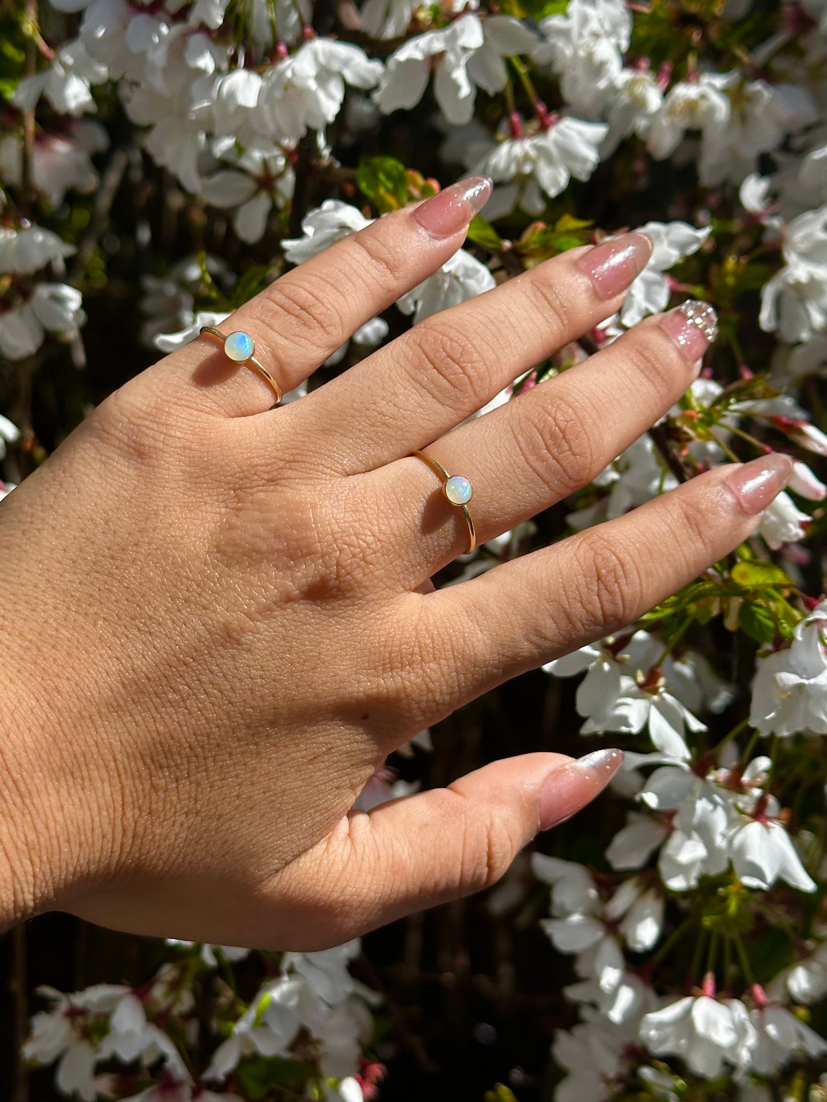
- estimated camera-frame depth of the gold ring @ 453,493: 26.5 centimeters
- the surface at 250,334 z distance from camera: 27.7 centimeters
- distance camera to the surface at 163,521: 26.1 centimeters
